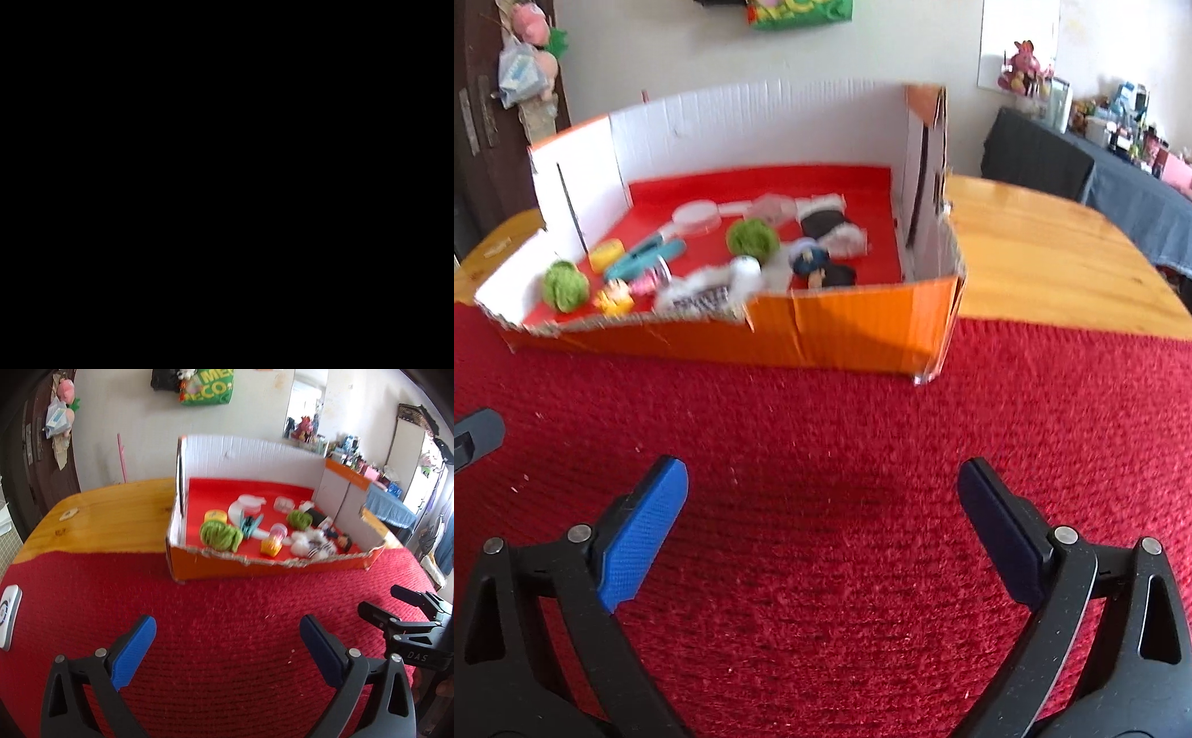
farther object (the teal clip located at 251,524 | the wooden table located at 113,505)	The wooden table.
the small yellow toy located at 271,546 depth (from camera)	175 millimeters.
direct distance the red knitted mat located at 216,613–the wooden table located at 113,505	282 millimeters.
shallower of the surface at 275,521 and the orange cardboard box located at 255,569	The orange cardboard box located at 255,569.
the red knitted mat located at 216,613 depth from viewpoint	140 millimeters.
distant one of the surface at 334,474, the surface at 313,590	The surface at 334,474.
